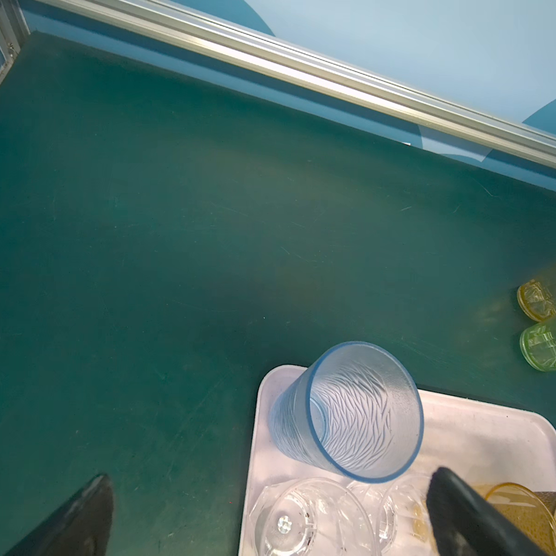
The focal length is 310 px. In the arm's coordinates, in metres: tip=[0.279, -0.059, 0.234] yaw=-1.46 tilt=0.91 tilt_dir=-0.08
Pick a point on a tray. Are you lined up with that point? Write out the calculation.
Tray: at (494, 443)
Where the gripper would land if it went straight down: (210, 468)
Gap right in the picture ≈ 0.331 m
Gap up in the picture ≈ 0.020 m
Picture right, in the arm's axes = (cos(yaw), sin(yaw)) = (cos(-1.46), sin(-1.46)) = (0.111, -0.994)
Picture up, in the arm's axes = (-sin(yaw), cos(yaw)) = (0.994, 0.111)
Move = gap right * picture right + gap up * picture up = 0.331 * (0.111, -0.994) + 0.020 * (0.994, 0.111) = (0.057, -0.327) m
New position = tip + move = (0.279, -0.059) + (0.057, -0.327) = (0.336, -0.386) m
Length of the move = sqrt(0.057^2 + (-0.327)^2) = 0.332 m
Lined up (within 0.02 m)? 0.332 >= 0.02, so no
